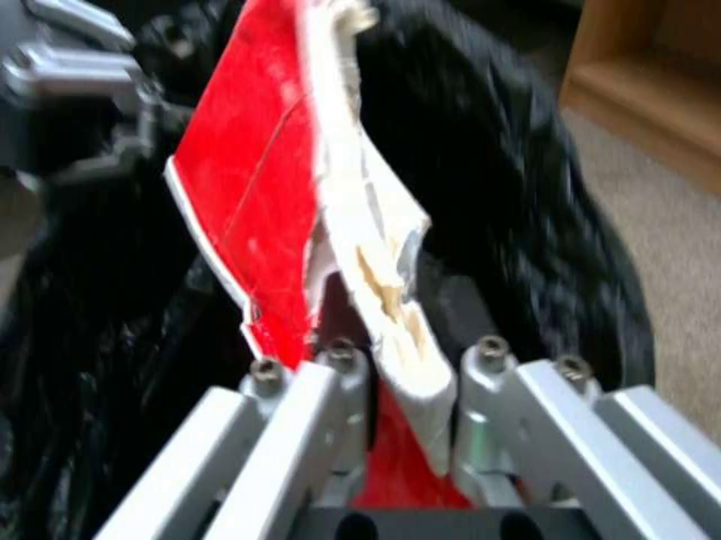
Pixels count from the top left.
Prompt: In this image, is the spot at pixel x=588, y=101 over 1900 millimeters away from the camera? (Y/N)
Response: N

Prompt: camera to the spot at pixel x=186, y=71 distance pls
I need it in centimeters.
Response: The spot at pixel x=186, y=71 sits about 19.7 centimeters away.

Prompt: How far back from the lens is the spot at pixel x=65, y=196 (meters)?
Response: The spot at pixel x=65, y=196 sits about 0.171 meters away.

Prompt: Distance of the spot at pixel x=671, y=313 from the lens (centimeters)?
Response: About 54.5 centimeters from the camera.

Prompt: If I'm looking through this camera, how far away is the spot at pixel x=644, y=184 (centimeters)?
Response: Looks like 72.1 centimeters.

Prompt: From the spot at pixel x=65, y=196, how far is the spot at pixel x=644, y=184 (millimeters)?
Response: Approximately 900 millimeters.

